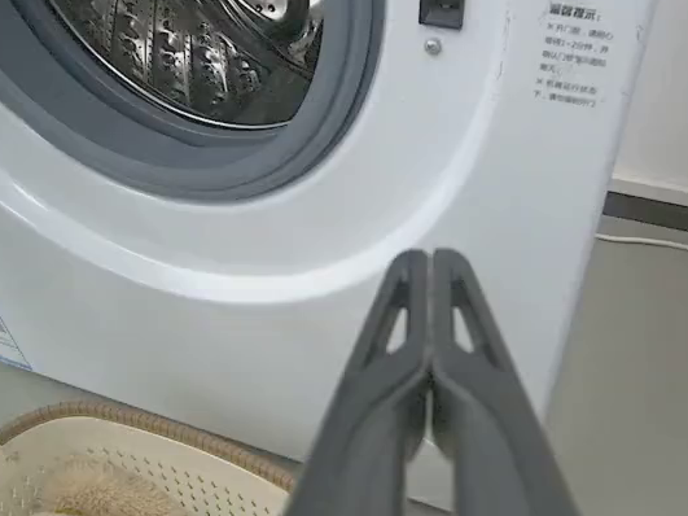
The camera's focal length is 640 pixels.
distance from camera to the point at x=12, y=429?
I'd say 524 mm.

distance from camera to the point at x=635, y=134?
I'd say 822 mm.

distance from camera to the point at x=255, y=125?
I'd say 514 mm.

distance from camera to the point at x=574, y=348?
I'd say 741 mm.

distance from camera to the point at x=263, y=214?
I'd say 448 mm.

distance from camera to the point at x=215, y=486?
I'd say 530 mm.

